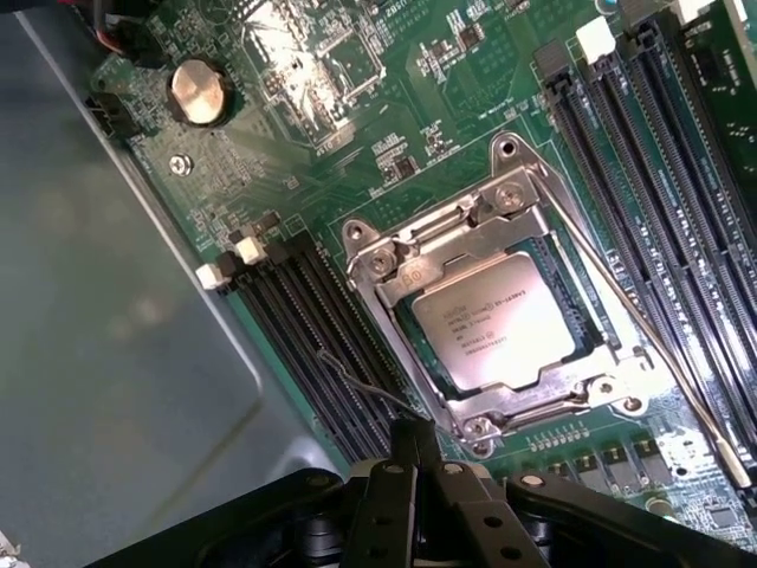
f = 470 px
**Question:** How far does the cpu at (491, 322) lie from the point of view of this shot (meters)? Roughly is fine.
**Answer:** Approximately 0.15 m.

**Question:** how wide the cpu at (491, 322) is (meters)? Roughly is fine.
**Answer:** Close to 0.04 m.

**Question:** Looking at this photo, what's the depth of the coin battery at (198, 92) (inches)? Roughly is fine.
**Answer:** About 6 in from the camera.

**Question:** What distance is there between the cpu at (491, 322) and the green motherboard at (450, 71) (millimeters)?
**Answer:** I get 78 mm.

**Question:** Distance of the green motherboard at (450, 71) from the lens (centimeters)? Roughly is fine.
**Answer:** Roughly 14 cm.

